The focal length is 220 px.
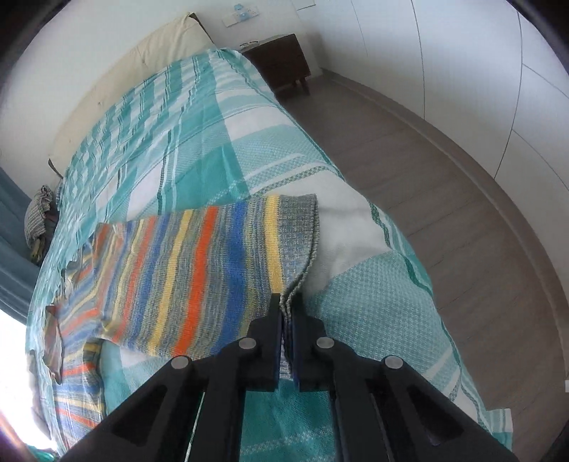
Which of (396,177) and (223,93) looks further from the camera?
(396,177)

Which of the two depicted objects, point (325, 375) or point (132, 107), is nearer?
point (325, 375)

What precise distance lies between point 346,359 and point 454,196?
2.547ft

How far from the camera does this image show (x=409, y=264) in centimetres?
11.8

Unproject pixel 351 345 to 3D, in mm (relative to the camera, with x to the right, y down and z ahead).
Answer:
(30, 49, 93)

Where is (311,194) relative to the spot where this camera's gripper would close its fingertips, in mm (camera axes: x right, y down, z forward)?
(14, -68, 6)

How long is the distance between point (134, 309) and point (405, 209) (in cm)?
72.3

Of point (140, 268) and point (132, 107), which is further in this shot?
point (132, 107)

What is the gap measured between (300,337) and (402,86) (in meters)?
1.05

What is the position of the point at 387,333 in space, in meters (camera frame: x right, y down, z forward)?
(0.048, 0.043, 0.092)

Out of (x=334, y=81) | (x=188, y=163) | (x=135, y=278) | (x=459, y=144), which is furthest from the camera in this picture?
(x=334, y=81)

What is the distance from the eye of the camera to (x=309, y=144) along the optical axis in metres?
0.17

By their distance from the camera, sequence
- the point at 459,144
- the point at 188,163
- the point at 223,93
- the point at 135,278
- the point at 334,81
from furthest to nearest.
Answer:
the point at 334,81 → the point at 459,144 → the point at 223,93 → the point at 188,163 → the point at 135,278

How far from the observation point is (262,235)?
0.13 meters

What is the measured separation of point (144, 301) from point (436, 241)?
27.33 inches

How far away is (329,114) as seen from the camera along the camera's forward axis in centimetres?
100.6

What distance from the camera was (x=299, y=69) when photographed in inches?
41.21

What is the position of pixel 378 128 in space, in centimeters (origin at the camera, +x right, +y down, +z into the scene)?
(41.4, -52.4, 83.5)

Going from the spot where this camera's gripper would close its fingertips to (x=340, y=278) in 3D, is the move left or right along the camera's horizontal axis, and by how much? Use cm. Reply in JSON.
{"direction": "right", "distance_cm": 2.6}

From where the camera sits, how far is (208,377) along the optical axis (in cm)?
6.2

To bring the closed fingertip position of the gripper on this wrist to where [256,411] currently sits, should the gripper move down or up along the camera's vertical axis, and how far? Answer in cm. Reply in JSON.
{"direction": "down", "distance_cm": 5.1}

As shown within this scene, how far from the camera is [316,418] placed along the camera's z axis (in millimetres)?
81

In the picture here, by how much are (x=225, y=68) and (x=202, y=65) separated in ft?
1.28

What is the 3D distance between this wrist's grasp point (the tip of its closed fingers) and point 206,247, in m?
0.07

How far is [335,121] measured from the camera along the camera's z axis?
95.7cm

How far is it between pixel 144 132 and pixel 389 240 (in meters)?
0.86

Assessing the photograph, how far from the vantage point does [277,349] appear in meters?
0.08
